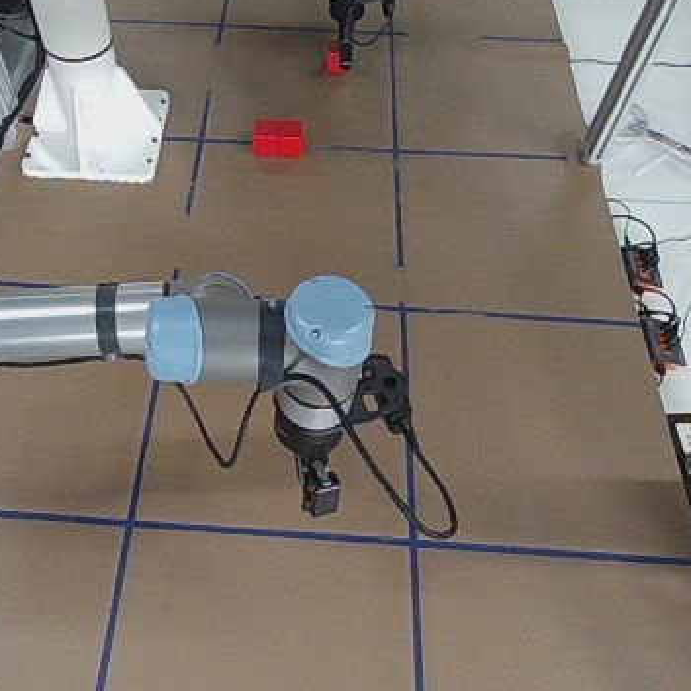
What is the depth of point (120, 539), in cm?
101.0
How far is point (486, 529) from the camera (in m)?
1.018
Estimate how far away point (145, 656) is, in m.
0.926
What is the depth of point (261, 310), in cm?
61.6
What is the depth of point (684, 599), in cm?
96.1
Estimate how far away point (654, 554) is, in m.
0.998
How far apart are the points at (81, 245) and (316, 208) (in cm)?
44.2
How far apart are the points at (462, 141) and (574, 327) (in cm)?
47.9
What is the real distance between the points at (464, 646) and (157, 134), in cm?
107.3
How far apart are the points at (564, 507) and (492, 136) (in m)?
0.799
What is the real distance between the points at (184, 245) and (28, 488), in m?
0.506
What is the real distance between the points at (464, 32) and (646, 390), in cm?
97.7
